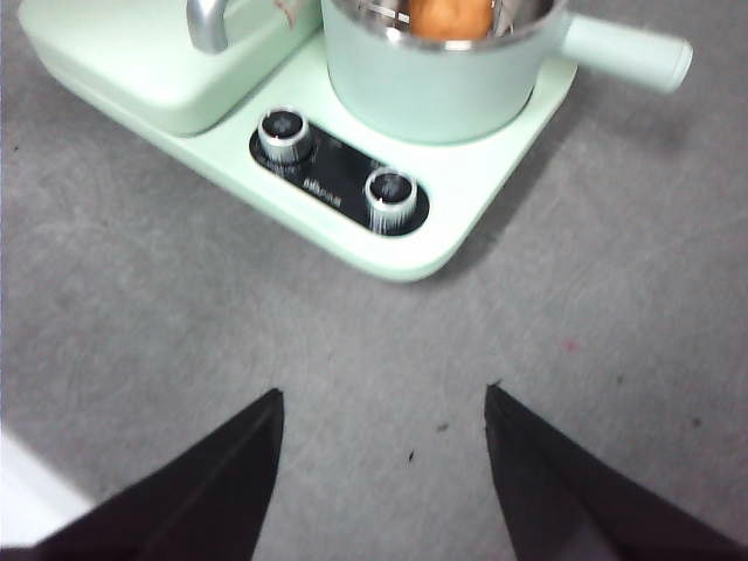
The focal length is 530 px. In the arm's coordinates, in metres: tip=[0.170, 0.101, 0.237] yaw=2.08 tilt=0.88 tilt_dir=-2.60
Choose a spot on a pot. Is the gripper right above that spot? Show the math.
Pot: at (418, 90)
Where the gripper would land: (391, 509)
Error right in the image: about 0.016 m
Error up in the image: about 0.224 m
Image right, in the arm's axes = (cos(yaw), sin(yaw)) = (cos(2.08), sin(2.08)) = (-0.487, 0.873)
Image up, in the arm's axes = (-sin(yaw), cos(yaw)) = (-0.873, -0.487)
Move = error right * image right + error up * image up = 0.016 * (-0.487, 0.873) + 0.224 * (-0.873, -0.487) = (-0.203, -0.095) m
New position = tip + move = (0.170, 0.101) + (-0.203, -0.095) = (-0.033, 0.006) m
Distance to move = sqrt((-0.203)^2 + (-0.095)^2) = 0.224 m
Lined up (within 0.02 m)? 0.224 >= 0.02, so no
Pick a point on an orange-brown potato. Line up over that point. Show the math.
Orange-brown potato: at (442, 20)
Where the gripper would land: (391, 509)
Error right in the image: about 0.030 m
Error up in the image: about 0.264 m
Image right, in the arm's axes = (cos(yaw), sin(yaw)) = (cos(2.08), sin(2.08)) = (-0.487, 0.873)
Image up, in the arm's axes = (-sin(yaw), cos(yaw)) = (-0.873, -0.487)
Move = error right * image right + error up * image up = 0.030 * (-0.487, 0.873) + 0.264 * (-0.873, -0.487) = (-0.245, -0.102) m
New position = tip + move = (0.170, 0.101) + (-0.245, -0.102) = (-0.075, -0.001) m
Distance to move = sqrt((-0.245)^2 + (-0.102)^2) = 0.265 m
Lined up already (within 0.02 m)? 0.265 >= 0.02, so no
